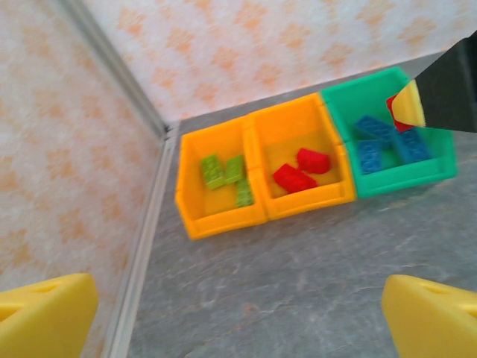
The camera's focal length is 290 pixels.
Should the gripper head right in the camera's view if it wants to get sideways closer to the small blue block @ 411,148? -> yes
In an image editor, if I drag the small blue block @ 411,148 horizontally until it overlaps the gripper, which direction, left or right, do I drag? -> left
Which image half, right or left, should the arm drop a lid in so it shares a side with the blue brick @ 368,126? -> right
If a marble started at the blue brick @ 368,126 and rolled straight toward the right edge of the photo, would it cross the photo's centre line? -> no
